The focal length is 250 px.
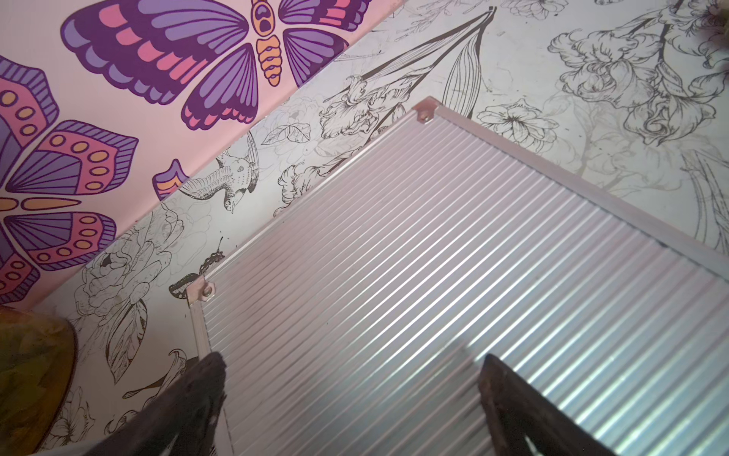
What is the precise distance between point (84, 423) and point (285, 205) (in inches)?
9.39

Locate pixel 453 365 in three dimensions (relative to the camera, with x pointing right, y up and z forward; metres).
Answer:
(0.041, -0.053, 0.102)

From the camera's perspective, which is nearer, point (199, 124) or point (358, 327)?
point (358, 327)

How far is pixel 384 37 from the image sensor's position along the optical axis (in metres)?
0.345

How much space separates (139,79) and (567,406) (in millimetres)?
408

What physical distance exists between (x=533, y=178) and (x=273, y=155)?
10.04 inches

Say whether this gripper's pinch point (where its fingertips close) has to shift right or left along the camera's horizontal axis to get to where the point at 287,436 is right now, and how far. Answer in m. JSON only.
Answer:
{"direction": "left", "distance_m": 0.027}

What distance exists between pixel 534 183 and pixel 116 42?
1.225 ft

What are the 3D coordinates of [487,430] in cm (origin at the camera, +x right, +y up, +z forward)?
(4.9, -7.0, 9.2)

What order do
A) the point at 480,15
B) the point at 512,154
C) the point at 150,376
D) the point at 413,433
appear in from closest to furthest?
the point at 413,433 < the point at 512,154 < the point at 150,376 < the point at 480,15

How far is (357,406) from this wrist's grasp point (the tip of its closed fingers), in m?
0.022

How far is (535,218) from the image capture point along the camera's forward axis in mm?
121

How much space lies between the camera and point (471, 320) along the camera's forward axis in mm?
108

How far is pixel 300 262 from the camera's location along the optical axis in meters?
0.148

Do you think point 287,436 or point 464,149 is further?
point 464,149

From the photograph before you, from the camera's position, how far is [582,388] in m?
0.090

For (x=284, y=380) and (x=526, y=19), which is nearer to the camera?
(x=284, y=380)

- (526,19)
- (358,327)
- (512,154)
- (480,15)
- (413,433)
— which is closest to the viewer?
(413,433)

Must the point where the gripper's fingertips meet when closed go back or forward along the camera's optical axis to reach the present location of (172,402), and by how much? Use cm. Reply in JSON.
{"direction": "back", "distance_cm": 2.6}

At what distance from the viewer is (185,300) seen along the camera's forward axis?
0.792 ft

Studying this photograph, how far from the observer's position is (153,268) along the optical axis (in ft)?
0.889

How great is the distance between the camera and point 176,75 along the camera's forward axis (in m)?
0.290

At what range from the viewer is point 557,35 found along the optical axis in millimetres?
260

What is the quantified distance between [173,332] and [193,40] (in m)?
0.286

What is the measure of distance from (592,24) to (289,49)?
33.9cm

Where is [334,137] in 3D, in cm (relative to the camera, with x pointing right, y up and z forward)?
(-2.0, 8.9, 28.4)

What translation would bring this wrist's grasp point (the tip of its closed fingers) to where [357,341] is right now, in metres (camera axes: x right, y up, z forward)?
(0.002, 0.000, 0.022)
